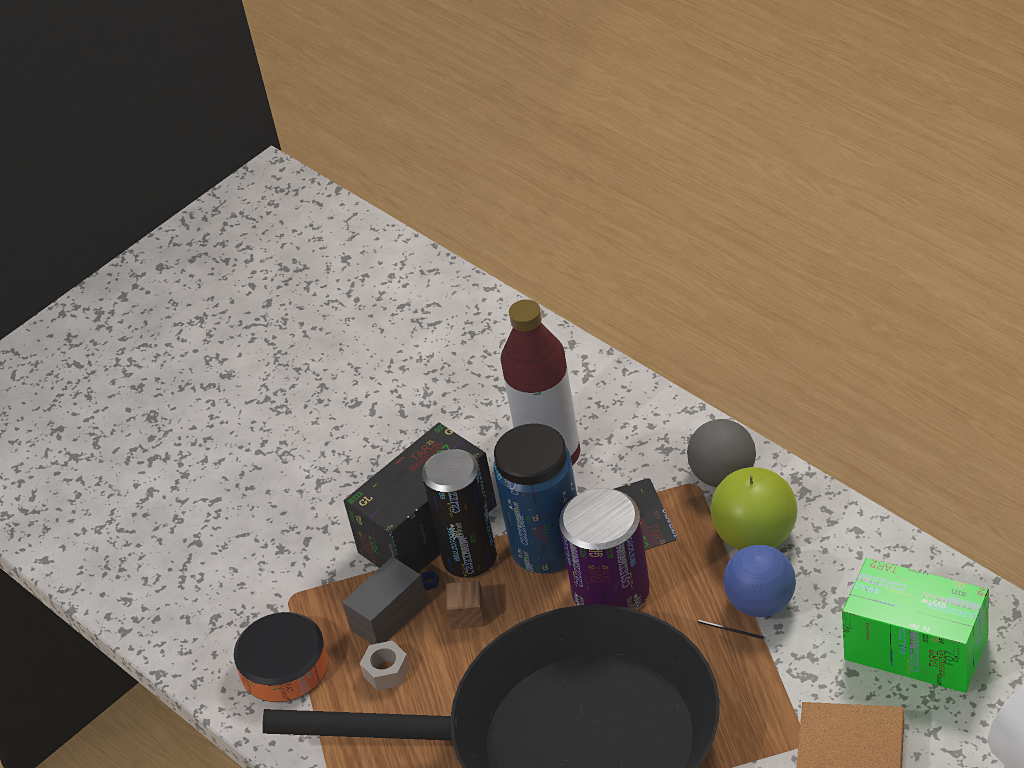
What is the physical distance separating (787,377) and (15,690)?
1123 millimetres

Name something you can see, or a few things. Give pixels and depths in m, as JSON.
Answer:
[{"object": "ball", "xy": [759, 580], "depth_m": 2.164}]

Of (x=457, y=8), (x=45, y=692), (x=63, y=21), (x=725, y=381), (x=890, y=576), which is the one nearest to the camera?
(x=890, y=576)

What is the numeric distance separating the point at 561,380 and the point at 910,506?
0.943 metres

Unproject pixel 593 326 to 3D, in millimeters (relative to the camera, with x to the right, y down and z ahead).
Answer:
(116, -82, 3398)

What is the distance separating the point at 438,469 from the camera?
86.97 inches

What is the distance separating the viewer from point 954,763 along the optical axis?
207.1 cm

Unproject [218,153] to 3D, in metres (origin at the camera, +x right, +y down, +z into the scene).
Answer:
(-0.336, -0.264, 2.727)

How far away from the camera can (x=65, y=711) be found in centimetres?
297.7

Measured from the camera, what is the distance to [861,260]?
3420 mm

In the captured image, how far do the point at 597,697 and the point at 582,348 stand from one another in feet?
1.488

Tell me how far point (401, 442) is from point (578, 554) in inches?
12.77

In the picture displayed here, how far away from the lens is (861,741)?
2069 millimetres

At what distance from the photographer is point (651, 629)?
2.171 metres

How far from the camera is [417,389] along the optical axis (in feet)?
8.119

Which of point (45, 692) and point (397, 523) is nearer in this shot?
point (397, 523)

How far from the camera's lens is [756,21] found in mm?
3833

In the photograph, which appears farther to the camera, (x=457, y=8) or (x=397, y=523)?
(x=457, y=8)
